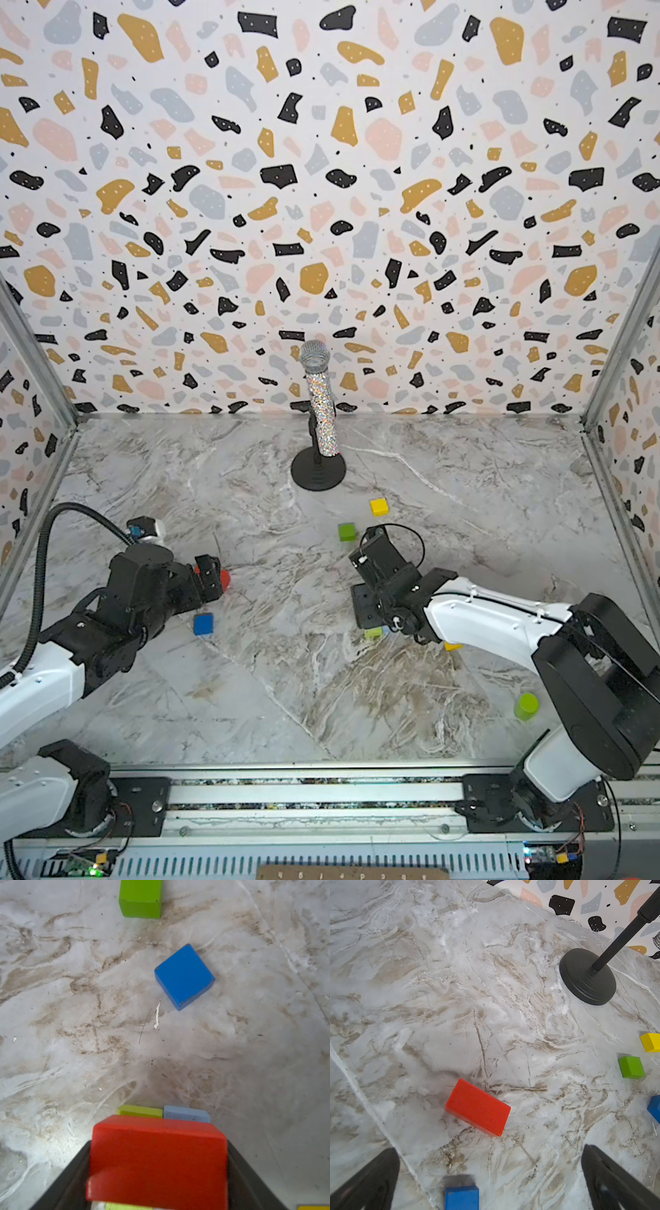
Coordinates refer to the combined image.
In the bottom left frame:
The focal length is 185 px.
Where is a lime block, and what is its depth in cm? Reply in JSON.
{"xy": [139, 1111], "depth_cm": 12.3}
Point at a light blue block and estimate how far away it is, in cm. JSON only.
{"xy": [185, 1114], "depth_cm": 11.9}
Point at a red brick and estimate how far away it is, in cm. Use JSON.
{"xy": [159, 1161], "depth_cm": 7.9}
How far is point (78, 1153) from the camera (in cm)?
8.1
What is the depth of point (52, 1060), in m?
0.14
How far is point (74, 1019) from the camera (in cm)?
14.1
